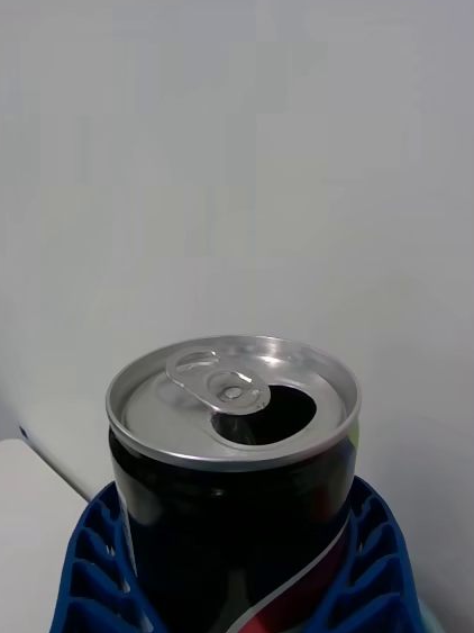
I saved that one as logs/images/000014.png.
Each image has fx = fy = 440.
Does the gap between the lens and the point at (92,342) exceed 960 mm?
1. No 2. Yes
1. No
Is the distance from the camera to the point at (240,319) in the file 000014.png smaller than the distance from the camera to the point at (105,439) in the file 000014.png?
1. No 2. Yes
2. Yes
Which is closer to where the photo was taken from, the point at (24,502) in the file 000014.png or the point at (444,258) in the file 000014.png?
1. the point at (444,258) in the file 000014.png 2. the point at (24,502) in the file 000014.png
1. the point at (444,258) in the file 000014.png
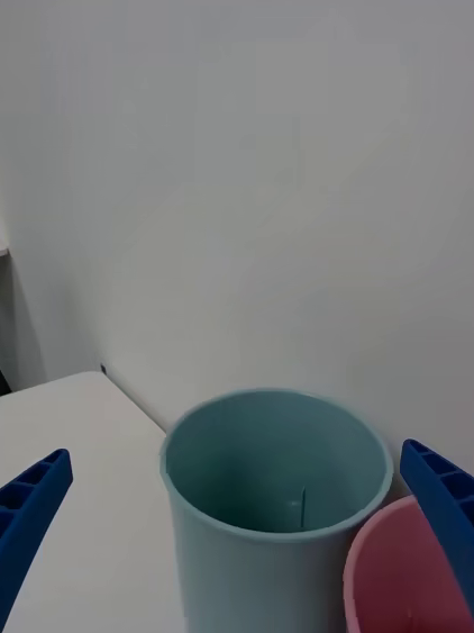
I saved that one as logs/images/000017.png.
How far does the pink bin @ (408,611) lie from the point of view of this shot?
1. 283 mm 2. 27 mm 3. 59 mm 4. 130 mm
1. 283 mm
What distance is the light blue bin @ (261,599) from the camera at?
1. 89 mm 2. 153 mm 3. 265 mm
3. 265 mm
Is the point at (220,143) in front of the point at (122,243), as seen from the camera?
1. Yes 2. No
1. Yes
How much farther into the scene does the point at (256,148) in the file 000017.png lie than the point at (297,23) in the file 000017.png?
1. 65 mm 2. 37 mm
1. 65 mm
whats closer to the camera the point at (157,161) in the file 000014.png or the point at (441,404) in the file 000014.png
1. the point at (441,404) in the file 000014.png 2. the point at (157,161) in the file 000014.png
1. the point at (441,404) in the file 000014.png
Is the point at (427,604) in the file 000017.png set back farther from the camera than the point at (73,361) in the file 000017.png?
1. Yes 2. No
2. No
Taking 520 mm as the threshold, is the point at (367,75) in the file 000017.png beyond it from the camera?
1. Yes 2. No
2. No
